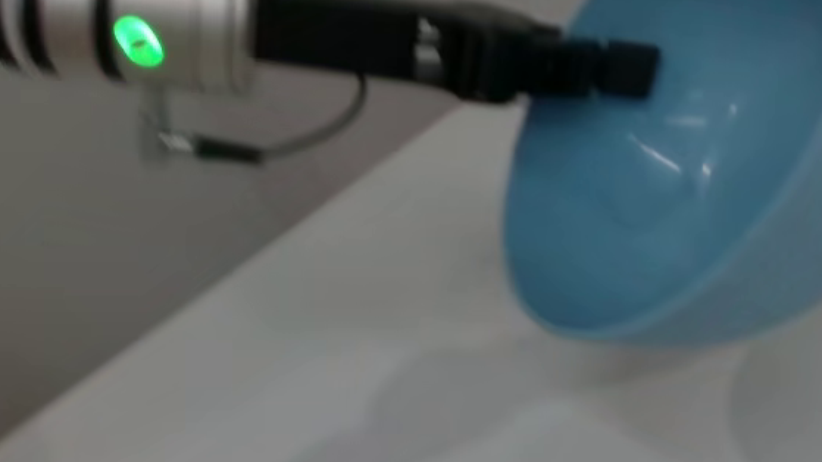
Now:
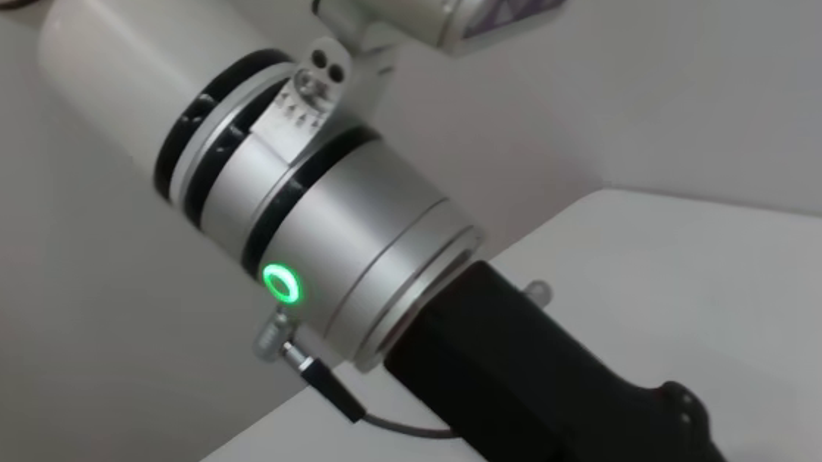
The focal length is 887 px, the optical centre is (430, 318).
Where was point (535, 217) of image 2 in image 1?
[405, 129]
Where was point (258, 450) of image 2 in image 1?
[99, 400]
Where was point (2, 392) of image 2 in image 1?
out of view
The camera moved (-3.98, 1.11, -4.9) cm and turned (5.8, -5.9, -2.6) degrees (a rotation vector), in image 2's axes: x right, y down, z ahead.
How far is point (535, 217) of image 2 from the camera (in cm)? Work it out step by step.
In image 1: (405, 129)
Lens distortion: small
With the camera's turn undone = (405, 129) rotated by (-5.8, 5.9, 2.6) degrees = (503, 222)
Parallax in x = 503 - 535 = -32 px
Pixels from centre = 503 - 430 = 73 px
Depth = (focal length * move right - pixels from centre * move ahead) / parallax = (887 * (-3.98) - 73 * (-4.9)) / (-32) = (-3530.26 - (-357.7)) / (-32) = -3172.56 / (-32) = 99.1 cm
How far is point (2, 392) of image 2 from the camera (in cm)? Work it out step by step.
In image 1: out of view, so can't triangulate
Depth ~ 118.6 cm
